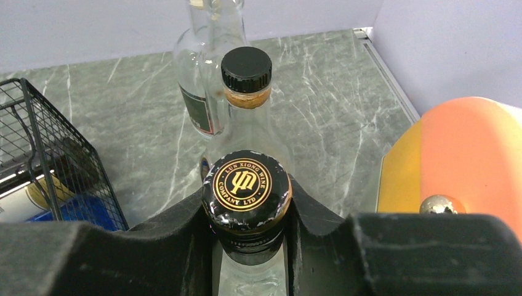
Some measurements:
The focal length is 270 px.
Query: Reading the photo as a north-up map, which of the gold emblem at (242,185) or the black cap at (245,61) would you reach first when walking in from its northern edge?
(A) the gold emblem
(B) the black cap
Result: (B) the black cap
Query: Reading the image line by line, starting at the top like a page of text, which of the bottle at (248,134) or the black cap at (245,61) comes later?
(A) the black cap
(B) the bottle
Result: (B) the bottle
